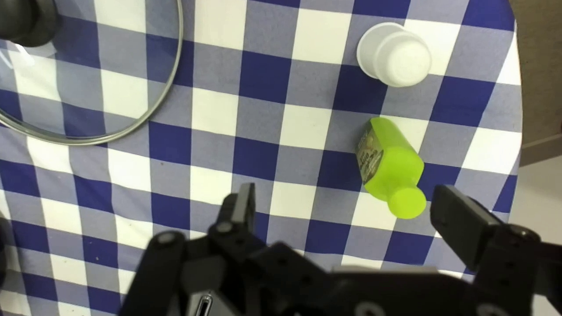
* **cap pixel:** x=407, y=202
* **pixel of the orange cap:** No orange cap visible.
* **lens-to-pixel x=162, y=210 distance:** 36.4 cm.
